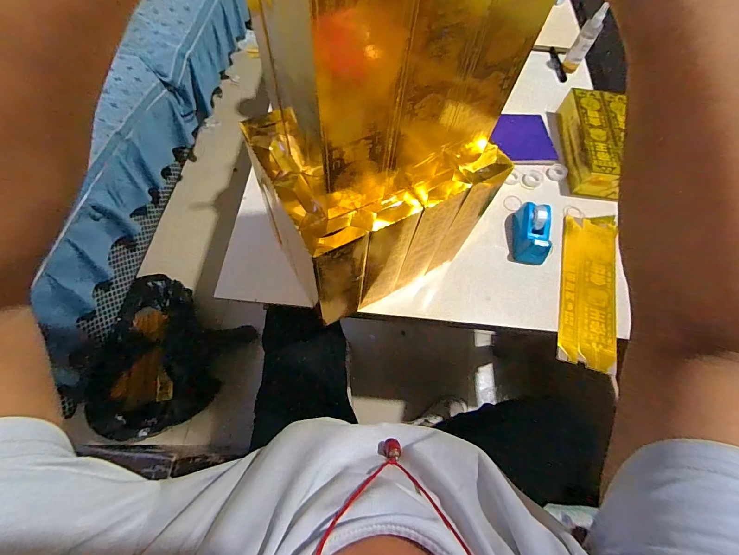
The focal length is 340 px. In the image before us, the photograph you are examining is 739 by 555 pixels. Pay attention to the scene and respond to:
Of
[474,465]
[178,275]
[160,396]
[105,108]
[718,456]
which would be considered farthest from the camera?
[178,275]

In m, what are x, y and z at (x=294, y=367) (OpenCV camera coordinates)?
(-0.139, 0.168, 0.638)

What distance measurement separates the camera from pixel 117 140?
883 millimetres

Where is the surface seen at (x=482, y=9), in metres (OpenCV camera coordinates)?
(0.084, -0.199, 0.254)

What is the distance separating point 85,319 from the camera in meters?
0.87

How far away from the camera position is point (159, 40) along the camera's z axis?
3.311 feet

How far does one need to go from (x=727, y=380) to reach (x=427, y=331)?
0.92 metres

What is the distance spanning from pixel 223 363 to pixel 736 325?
1106 mm

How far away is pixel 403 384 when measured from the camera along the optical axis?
106.3 centimetres

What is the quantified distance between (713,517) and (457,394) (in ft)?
3.05

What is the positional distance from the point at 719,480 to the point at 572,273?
0.54 metres

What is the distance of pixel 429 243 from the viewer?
488 millimetres

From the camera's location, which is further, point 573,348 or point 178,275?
point 178,275

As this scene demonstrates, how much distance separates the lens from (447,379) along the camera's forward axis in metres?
1.07

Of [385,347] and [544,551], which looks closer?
[544,551]

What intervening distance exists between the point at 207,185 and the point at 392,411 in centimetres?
105.7

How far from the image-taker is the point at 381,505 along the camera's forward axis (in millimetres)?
203

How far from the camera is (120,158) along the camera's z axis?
2.944ft

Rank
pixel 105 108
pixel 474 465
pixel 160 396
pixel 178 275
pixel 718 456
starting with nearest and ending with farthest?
pixel 718 456 → pixel 474 465 → pixel 105 108 → pixel 160 396 → pixel 178 275

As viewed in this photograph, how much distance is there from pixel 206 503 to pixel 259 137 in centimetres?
36.5

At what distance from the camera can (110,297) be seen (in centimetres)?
95.2

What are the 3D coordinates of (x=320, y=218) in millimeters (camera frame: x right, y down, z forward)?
(-52, -62, 364)
